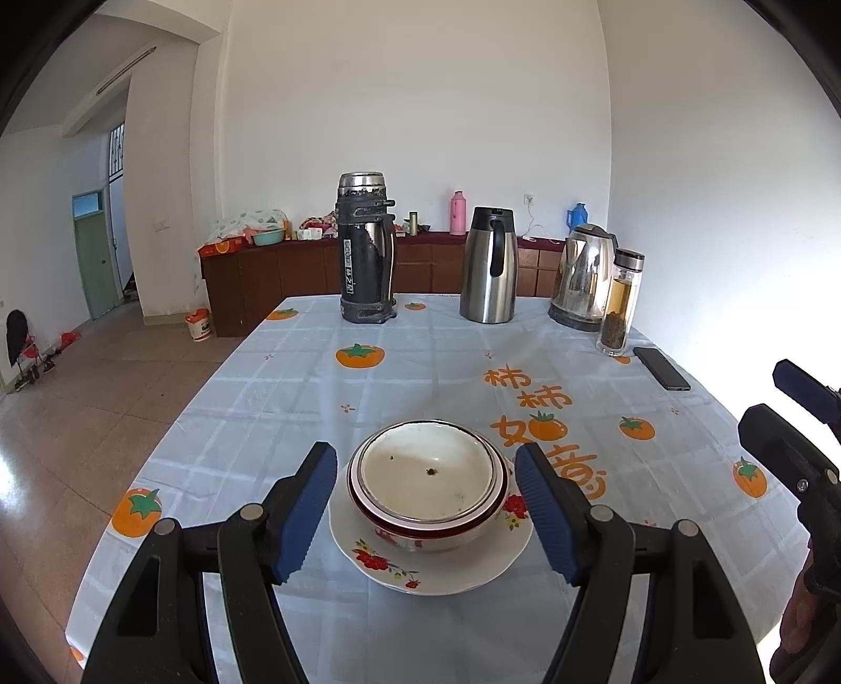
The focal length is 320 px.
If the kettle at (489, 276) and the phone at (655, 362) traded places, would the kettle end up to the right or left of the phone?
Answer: Right.
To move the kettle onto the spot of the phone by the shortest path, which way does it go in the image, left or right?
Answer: Right.
